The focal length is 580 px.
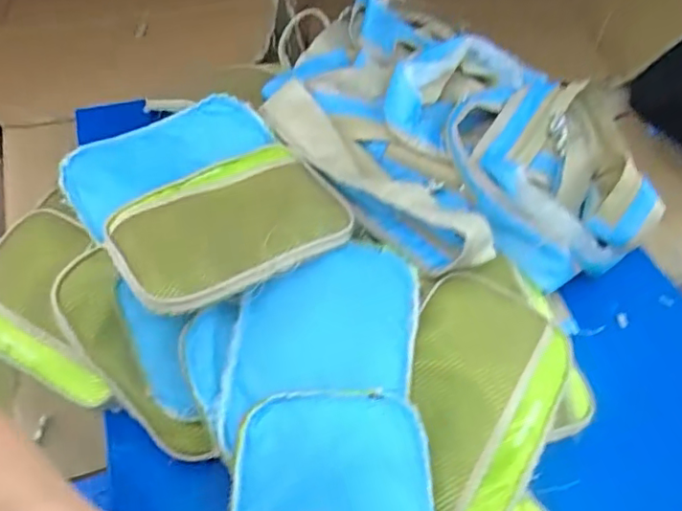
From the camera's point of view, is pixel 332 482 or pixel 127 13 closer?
pixel 332 482

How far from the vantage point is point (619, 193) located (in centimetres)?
54.3

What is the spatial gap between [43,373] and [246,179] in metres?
0.23

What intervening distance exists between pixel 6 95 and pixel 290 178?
2.625ft

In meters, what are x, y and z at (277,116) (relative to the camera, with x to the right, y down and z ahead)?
(-0.063, -0.137, 0.574)

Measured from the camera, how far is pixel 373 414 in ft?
1.45

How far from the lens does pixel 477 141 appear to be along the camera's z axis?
0.57m

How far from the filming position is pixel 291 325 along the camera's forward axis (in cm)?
47.2

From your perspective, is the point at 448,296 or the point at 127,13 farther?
the point at 127,13

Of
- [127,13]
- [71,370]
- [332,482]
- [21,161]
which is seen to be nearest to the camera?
[332,482]

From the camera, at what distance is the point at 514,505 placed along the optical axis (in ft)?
1.43

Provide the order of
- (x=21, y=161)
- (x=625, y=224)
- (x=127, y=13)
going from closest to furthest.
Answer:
(x=625, y=224)
(x=21, y=161)
(x=127, y=13)

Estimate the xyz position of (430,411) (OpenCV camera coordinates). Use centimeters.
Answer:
(7.1, 12.3, 46.2)

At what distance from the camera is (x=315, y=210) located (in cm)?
50.3

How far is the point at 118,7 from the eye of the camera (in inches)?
33.38

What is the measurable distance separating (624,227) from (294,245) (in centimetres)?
31.3

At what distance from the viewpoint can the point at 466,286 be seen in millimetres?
502

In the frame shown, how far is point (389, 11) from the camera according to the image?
67.8 cm

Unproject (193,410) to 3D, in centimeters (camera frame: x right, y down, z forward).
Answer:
(-11.2, 11.7, 44.0)

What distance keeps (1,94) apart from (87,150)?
0.67 meters

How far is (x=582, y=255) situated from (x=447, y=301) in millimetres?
146

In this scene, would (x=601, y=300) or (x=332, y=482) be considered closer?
(x=332, y=482)

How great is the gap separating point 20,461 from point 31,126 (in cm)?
56.5
